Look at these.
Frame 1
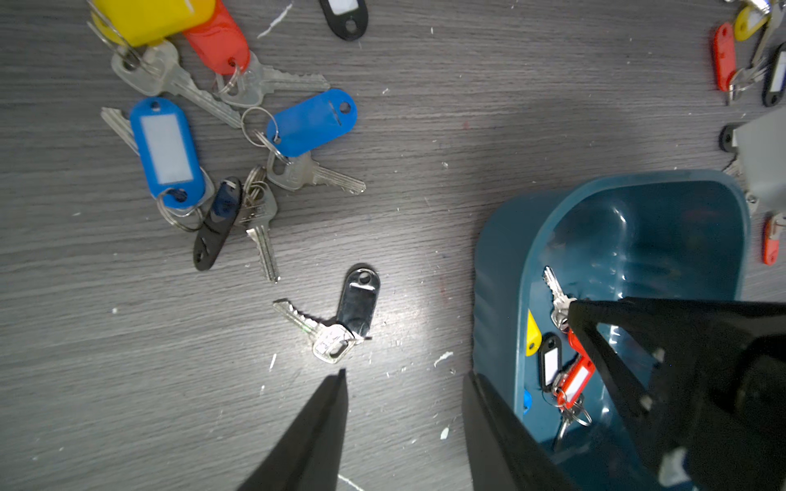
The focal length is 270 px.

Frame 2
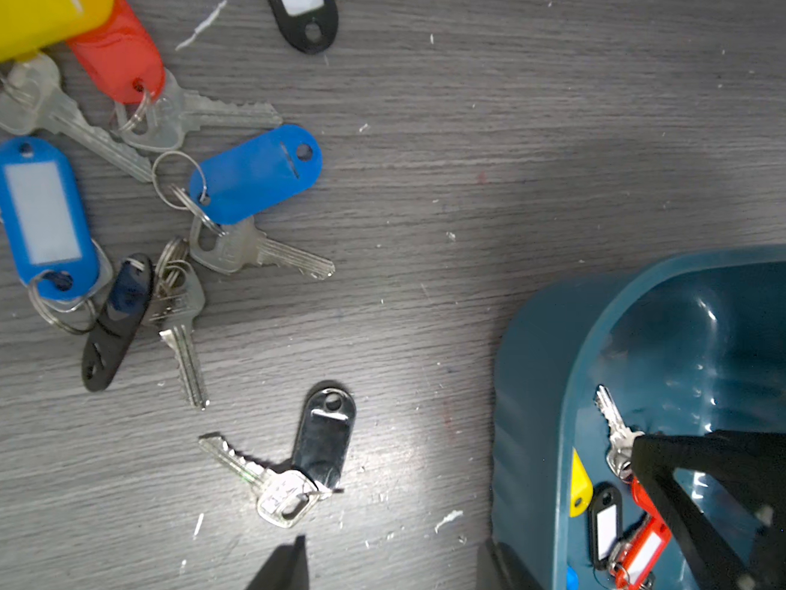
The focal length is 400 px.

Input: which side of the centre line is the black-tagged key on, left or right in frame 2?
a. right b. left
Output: b. left
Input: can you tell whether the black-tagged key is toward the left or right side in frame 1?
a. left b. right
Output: a. left
